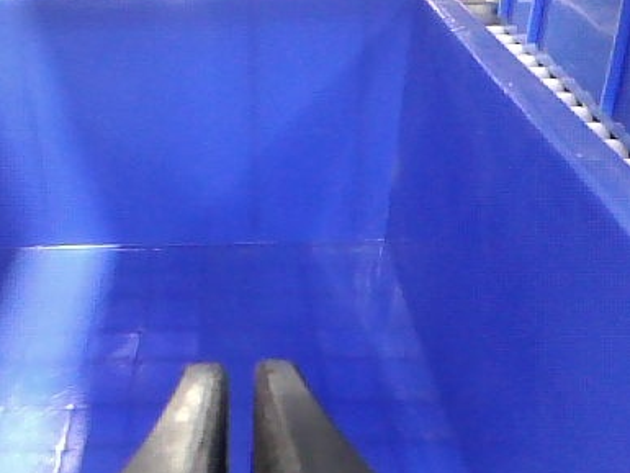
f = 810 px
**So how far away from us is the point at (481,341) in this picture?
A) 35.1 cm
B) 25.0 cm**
A

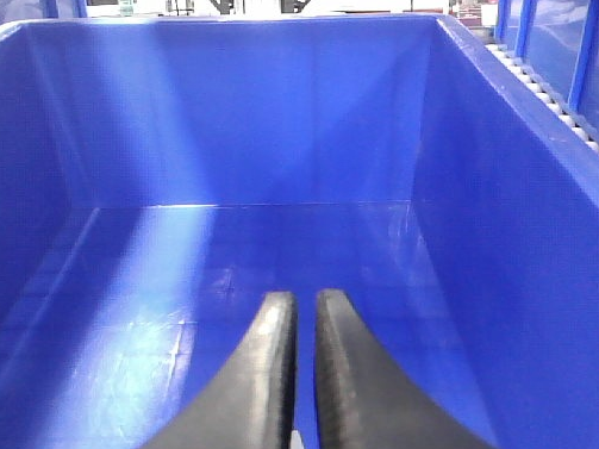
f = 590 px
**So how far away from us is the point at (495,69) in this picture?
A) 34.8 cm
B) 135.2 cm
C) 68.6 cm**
A

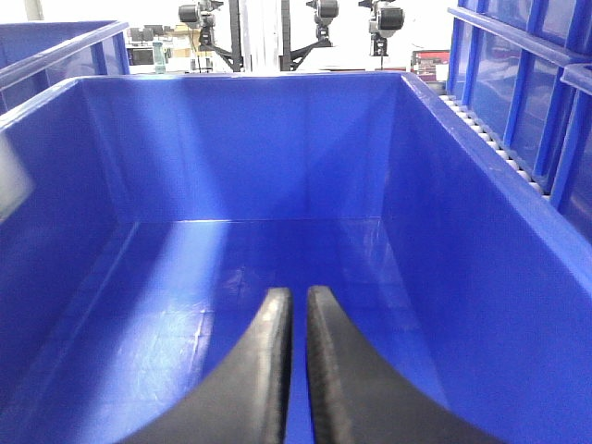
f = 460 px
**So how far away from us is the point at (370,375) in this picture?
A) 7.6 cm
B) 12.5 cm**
A

